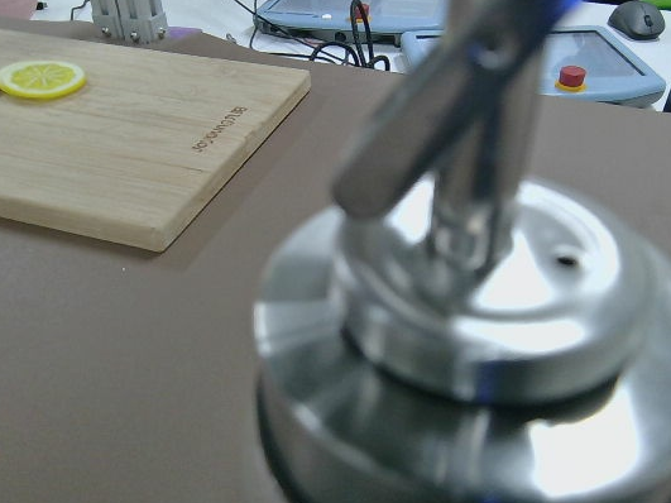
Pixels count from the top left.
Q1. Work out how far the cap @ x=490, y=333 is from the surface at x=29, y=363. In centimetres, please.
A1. 22.6 cm

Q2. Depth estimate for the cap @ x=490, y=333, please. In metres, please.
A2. 0.135 m

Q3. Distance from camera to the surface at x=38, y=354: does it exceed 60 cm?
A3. No

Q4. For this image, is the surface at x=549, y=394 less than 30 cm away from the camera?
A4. Yes

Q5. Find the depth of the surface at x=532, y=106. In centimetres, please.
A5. 12.7 cm

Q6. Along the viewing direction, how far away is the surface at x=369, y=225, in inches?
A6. 6.2 in

